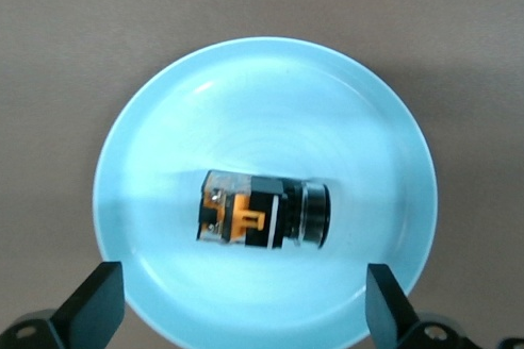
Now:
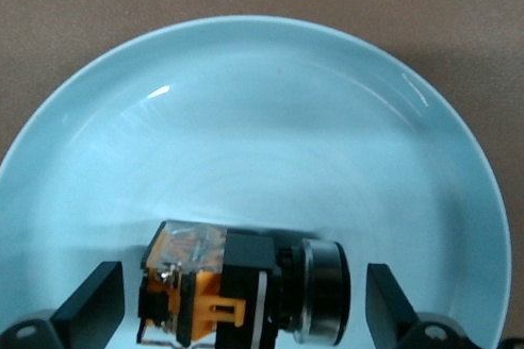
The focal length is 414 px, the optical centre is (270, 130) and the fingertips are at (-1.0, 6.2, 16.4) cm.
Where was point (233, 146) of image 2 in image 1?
[257, 121]
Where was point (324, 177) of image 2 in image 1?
[318, 144]
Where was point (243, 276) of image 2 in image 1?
[263, 198]
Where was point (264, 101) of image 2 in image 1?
[278, 92]
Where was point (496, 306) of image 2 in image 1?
[427, 230]
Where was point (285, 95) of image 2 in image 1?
[292, 88]
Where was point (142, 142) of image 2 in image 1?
[196, 117]
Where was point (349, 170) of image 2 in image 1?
[334, 139]
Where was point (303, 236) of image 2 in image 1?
[301, 181]
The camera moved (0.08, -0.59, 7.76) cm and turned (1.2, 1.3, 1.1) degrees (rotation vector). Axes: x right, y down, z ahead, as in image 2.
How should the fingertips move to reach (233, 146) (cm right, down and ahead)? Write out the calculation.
Match in image 1: (257, 121)
Lens distortion: small
With the camera's turn undone = (257, 121) rotated by (-1.2, -1.3, -1.1) degrees = (248, 130)
Disparity in y = 130 - 146 = -16 px
Pixels from centre = 130 - 130 = 0 px
Depth = (focal length * move down - pixels from centre * move ahead) / disparity = (414 * (-0.59) - 0 * 7.76) / (-16) = (-244.26 - 0) / (-16) = -244.26 / (-16) = 15.3 cm
Right of the camera = (x - centre x) * depth / focal length = (233 - 270) * 15.3 / 414 = -1.4 cm
Down from the camera = (y - centre y) * depth / focal length = (146 - 130) * 15.3 / 414 = 0.6 cm
From the fingertips = (right, down, depth) - fingertips = (-1.4, 0.6, 15.3) - (-1.0, 6.2, 16.4) = (-0.4, -5.6, -1.1) cm
If I closed now, would that point be between the fingertips? no
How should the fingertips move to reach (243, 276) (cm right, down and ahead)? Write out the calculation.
Match in image 1: (263, 198)
Lens distortion: small
With the camera's turn undone = (263, 198) rotated by (-1.2, -1.3, -1.1) degrees = (255, 207)
Disparity in y = 207 - 276 = -69 px
Pixels from centre = 207 - 130 = 77 px
Depth = (focal length * move down - pixels from centre * move ahead) / disparity = (414 * (-0.59) - 77 * 7.76) / (-69) = (-244.26 - 597.52) / (-69) = -841.78 / (-69) = 12.2 cm
Right of the camera = (x - centre x) * depth / focal length = (243 - 270) * 12.2 / 414 = -0.8 cm
Down from the camera = (y - centre y) * depth / focal length = (276 - 130) * 12.2 / 414 = 4.3 cm
From the fingertips = (right, down, depth) - fingertips = (-0.8, 4.3, 12.2) - (-1.0, 6.2, 16.4) = (0.2, -1.9, -4.2) cm
If I closed now, would that point be between the fingertips? no
